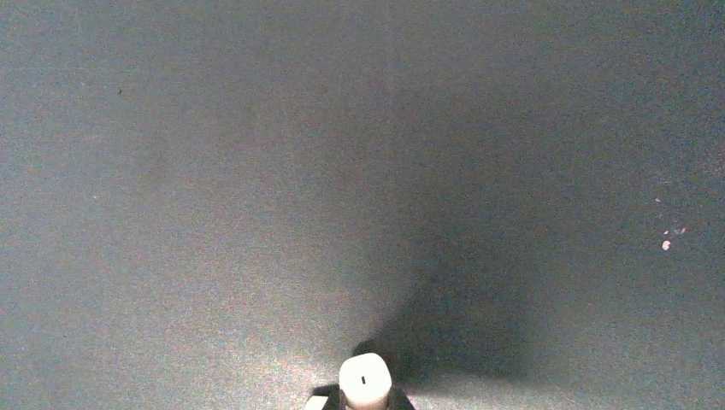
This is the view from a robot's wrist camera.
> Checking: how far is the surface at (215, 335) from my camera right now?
About 12.8 cm.
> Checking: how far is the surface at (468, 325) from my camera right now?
About 11.1 cm.
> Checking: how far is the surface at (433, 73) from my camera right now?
About 11.2 cm.
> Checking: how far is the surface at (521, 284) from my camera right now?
About 10.8 cm.
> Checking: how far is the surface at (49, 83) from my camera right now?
About 14.0 cm.
